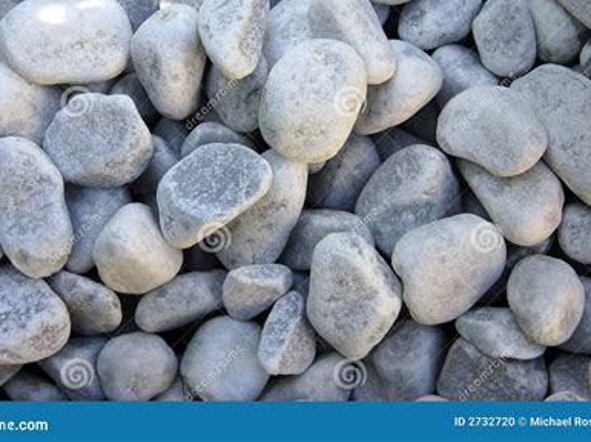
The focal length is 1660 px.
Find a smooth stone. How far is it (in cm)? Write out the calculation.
Location: (28, 206)
Edges: (8, 137), (48, 275)
Size in the image = √((48 - 8)² + (275 - 137)²) = 144 px
Physical size ≈ 6.8 cm
Depth = focal length × physical size / size in the image = 1660 × 6.8 / 144 = 78.4 cm
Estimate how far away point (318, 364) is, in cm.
80.0
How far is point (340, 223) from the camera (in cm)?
80.9
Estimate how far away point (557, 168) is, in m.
0.81
